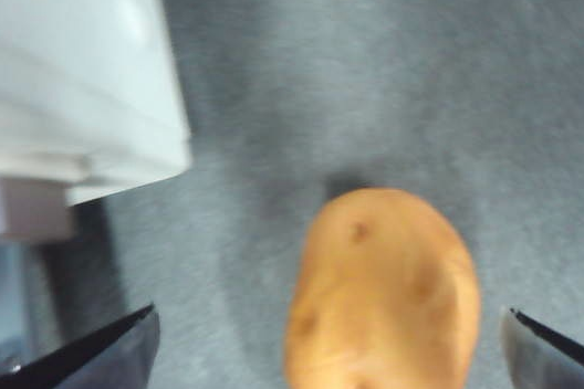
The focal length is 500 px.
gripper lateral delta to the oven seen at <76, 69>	0.065 meters to the left
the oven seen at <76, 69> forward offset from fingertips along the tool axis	0.015 meters
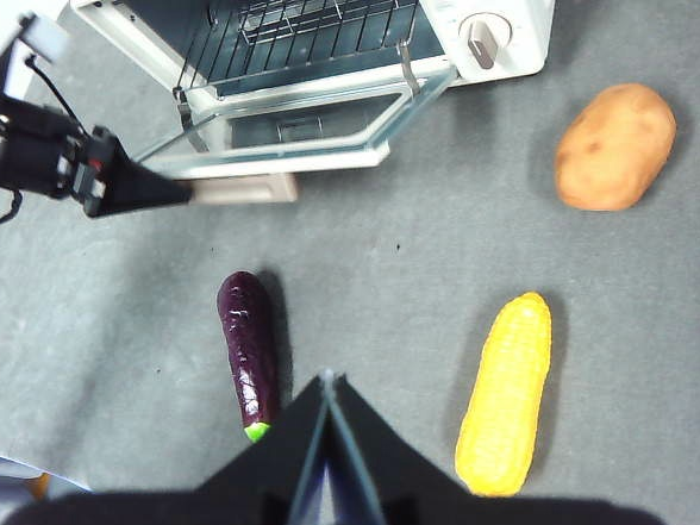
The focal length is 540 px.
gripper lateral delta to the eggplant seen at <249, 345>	0.071 meters to the left
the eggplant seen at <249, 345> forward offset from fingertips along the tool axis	0.291 meters
